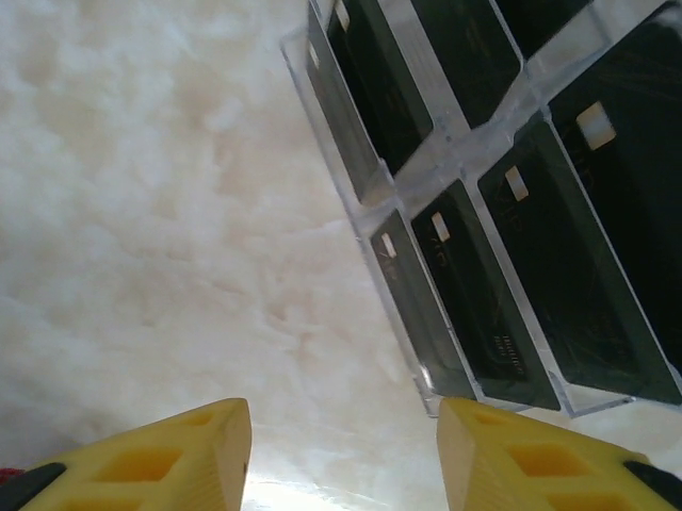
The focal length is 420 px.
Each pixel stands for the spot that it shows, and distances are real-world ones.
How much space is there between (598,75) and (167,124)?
236mm

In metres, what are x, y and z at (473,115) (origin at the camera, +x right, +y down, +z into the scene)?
(0.048, -0.053, 0.152)

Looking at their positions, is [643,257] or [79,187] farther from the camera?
[79,187]

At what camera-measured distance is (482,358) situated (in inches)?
6.50

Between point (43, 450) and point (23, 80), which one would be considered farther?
point (23, 80)

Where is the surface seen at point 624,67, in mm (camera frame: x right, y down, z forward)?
(72, -49, 105)

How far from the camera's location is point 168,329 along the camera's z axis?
25.4 centimetres

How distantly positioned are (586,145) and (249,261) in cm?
17.9

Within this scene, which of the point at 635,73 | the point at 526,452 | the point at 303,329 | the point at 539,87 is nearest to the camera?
the point at 526,452

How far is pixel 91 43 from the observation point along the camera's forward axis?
280 millimetres

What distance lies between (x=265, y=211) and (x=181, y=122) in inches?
3.21

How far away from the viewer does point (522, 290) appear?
144 millimetres

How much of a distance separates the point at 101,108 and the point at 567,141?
11.03 inches

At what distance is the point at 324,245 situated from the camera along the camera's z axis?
23.4cm

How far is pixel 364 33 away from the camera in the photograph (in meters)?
0.176

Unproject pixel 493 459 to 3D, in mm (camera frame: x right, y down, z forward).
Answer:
(24, 31, 64)

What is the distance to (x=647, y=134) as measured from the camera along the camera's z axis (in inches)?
4.06

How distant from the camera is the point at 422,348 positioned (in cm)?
20.9

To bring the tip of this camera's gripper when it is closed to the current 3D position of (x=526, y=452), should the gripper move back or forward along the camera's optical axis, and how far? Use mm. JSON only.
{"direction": "back", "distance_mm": 22}

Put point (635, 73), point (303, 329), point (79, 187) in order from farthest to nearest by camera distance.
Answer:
1. point (79, 187)
2. point (303, 329)
3. point (635, 73)

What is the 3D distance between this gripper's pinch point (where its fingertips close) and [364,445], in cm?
14.4

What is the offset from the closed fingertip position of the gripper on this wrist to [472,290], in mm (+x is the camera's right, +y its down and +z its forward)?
(49, -24, 66)

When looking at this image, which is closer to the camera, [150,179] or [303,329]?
[303,329]

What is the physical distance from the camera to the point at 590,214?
11.9 centimetres

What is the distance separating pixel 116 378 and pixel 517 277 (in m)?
0.243

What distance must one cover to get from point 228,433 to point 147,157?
233 millimetres

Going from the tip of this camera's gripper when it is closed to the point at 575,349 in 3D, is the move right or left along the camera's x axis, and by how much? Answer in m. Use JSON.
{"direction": "right", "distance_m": 0.074}
